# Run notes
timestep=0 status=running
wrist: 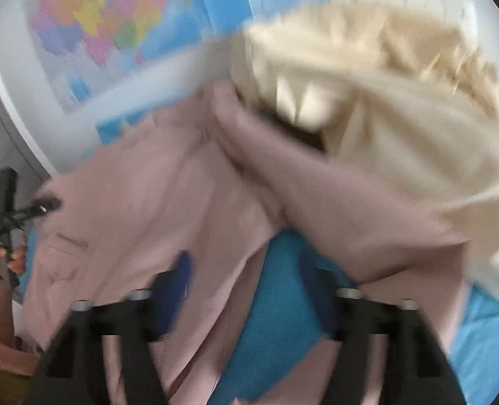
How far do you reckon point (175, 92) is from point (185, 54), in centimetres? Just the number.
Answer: 8.9
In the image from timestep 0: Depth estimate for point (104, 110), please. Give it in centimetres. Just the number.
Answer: 45.3
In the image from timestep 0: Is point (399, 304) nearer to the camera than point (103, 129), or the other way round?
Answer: point (399, 304)
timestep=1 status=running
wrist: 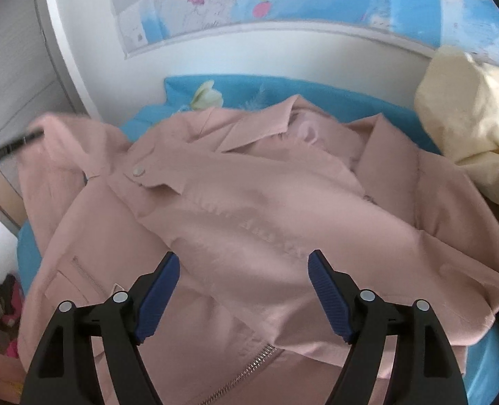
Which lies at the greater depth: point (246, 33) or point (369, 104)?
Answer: point (246, 33)
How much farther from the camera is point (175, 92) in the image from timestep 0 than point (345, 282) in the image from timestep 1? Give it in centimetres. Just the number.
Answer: 29.1
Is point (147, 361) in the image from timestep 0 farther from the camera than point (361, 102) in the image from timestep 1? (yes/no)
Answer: no
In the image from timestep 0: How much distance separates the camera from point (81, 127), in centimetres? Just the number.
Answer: 54.4
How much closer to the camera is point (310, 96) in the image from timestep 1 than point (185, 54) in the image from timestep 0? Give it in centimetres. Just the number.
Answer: 5.2
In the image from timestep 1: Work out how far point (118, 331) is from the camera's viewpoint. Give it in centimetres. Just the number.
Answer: 4.7
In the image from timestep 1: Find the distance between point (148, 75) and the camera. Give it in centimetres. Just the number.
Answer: 44.6
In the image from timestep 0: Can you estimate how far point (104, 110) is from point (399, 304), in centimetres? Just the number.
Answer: 67.4
